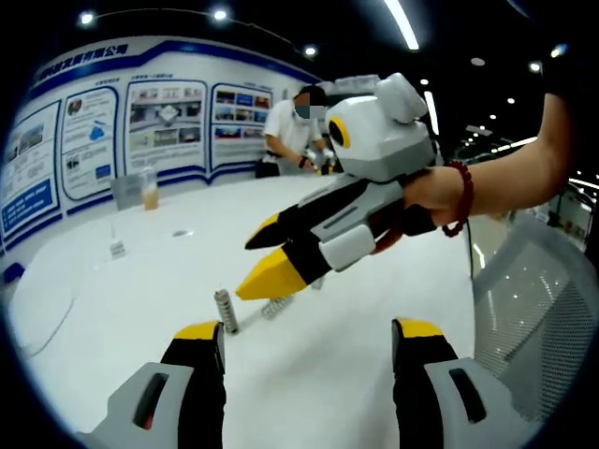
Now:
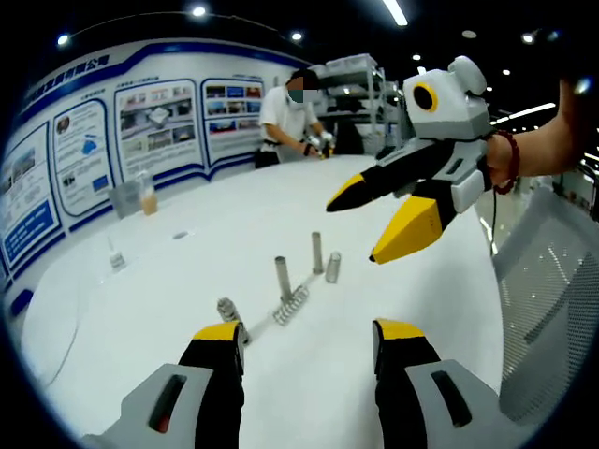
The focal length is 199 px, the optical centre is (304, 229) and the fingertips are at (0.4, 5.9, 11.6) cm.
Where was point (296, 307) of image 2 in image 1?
[282, 305]
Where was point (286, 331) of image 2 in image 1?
[272, 325]
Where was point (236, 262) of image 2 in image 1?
[230, 262]
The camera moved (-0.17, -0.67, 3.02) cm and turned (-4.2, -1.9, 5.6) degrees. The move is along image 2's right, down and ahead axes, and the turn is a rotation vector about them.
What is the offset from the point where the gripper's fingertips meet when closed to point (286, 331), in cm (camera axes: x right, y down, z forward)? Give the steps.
Match in image 1: (272, 325)
Lens distortion: small
Without the rotation = (272, 325) rotated by (4.2, 1.9, -5.6) degrees = (288, 310)
Parallax in y = 310 − 331 = -21 px
Pixels from centre = 310 − 229 = 81 px
Depth = (focal length × move down − pixels from centre × move ahead) ÷ parallax = (199 × (-0.67) − 81 × 3.02) ÷ (-21) = (-133.33 − 244.62) ÷ (-21) = -377.95 ÷ (-21) = 18.0 cm
Right of the camera ≈ -1.8 cm
Down from the camera ≈ 10.3 cm
Offset = (right, down, depth) − fingertips = (-1.8, 10.3, 18.0) − (0.4, 5.9, 11.6) = (-2.2, 4.4, 6.4) cm
Would closing now pinch that exact spot? no
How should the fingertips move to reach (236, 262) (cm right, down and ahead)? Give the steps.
Match in image 1: (230, 262)
Lens distortion: small
Without the rotation = (230, 262) rotated by (4.2, 1.9, -5.6) degrees = (241, 253)
Parallax in y = 253 − 262 = -9 px, too small to triangulate
Depth ≈ 30.0 cm
Right of the camera ≈ -10.8 cm
Down from the camera ≈ 5.3 cm
Offset = (right, down, depth) − fingertips = (-10.8, 5.3, 30.0) − (0.4, 5.9, 11.6) = (-11.2, -0.6, 18.4) cm
Would closing now pinch that exact spot? no
